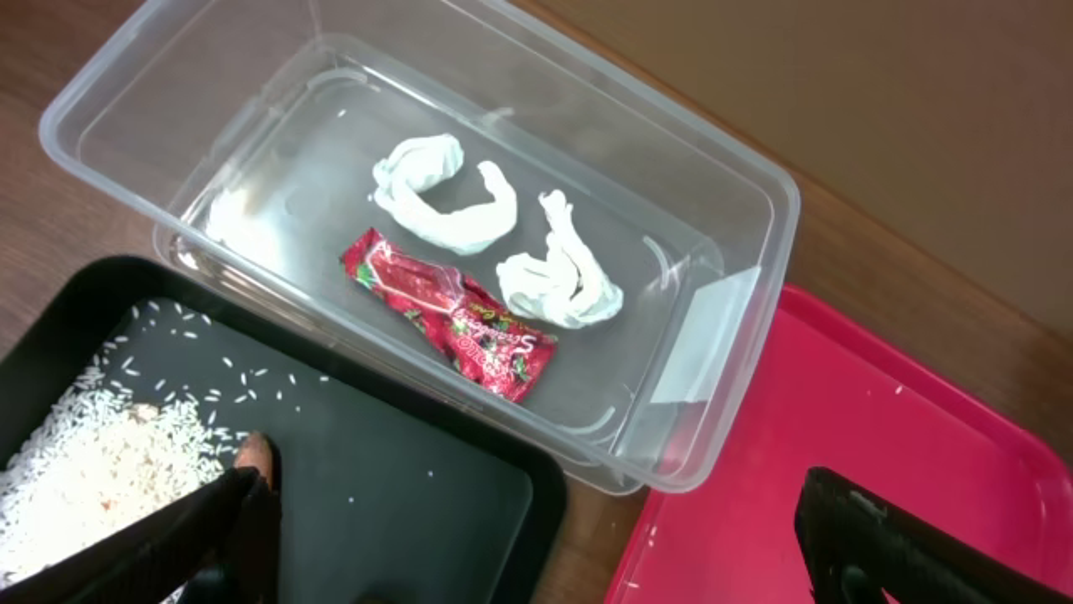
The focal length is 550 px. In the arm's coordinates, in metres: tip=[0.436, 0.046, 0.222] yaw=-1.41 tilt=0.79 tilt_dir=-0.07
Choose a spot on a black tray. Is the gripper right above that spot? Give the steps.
Black tray: at (445, 527)
Where the gripper would land: (443, 483)
Gap right in the image ≈ 0.002 m
Gap up in the image ≈ -0.025 m
Image right, in the arm's axes = (cos(yaw), sin(yaw)) = (cos(-1.41), sin(-1.41)) = (0.160, -0.987)
Image up, in the arm's axes = (-sin(yaw), cos(yaw)) = (0.987, 0.160)
Move = gap right * image right + gap up * image up = 0.002 * (0.160, -0.987) + (-0.025) * (0.987, 0.160) = (-0.024, -0.006) m
Target = tip + move = (0.436, 0.046) + (-0.024, -0.006) = (0.412, 0.040) m
Length of the move = sqrt((-0.024)^2 + (-0.006)^2) = 0.025 m
Lined up (within 0.02 m)? 0.025 >= 0.02, so no
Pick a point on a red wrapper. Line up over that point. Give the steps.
Red wrapper: at (497, 351)
Where the gripper would land: (443, 483)
Gap right in the image ≈ 0.026 m
Gap up in the image ≈ 0.074 m
Image right, in the arm's axes = (cos(yaw), sin(yaw)) = (cos(-1.41), sin(-1.41)) = (0.160, -0.987)
Image up, in the arm's axes = (-sin(yaw), cos(yaw)) = (0.987, 0.160)
Move = gap right * image right + gap up * image up = 0.026 * (0.160, -0.987) + 0.074 * (0.987, 0.160) = (0.077, -0.014) m
Target = tip + move = (0.436, 0.046) + (0.077, -0.014) = (0.513, 0.032) m
Length of the move = sqrt(0.077^2 + (-0.014)^2) = 0.078 m
Already lined up (within 0.02 m)? 0.078 >= 0.02, so no
